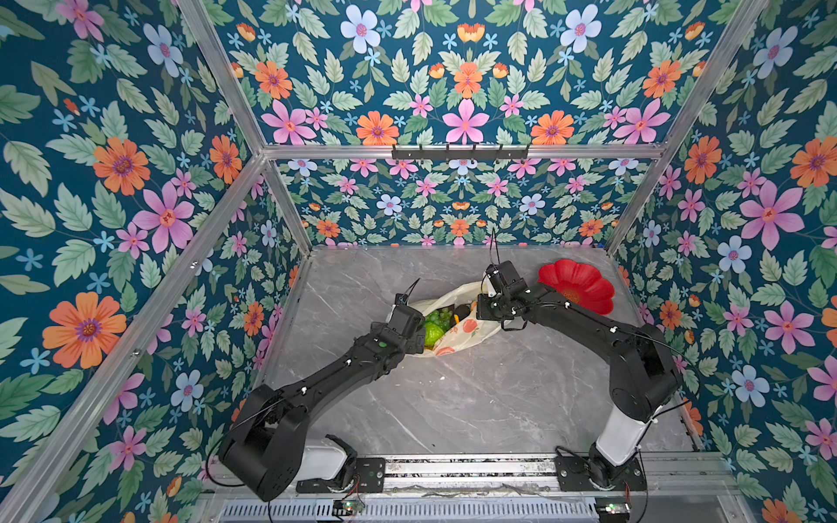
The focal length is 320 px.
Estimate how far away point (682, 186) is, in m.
0.913
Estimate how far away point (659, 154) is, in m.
0.943
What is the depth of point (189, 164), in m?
0.711
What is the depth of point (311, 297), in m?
1.102
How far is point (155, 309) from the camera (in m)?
0.589
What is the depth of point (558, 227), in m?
1.205
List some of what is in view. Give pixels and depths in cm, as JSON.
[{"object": "black hook rail", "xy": [447, 154], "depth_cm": 94.4}]
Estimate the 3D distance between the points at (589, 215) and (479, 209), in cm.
40.3
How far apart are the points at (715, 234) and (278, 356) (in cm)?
124.6
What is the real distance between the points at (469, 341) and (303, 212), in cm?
75.5
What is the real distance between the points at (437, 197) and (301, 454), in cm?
84.3
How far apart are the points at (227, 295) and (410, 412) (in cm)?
57.8
